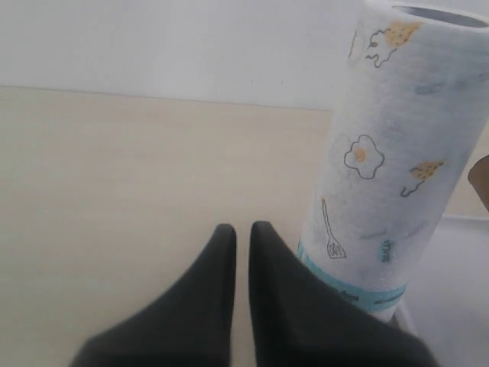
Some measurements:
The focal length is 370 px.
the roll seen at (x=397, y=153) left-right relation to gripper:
Right.
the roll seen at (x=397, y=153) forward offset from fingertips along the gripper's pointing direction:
3in.
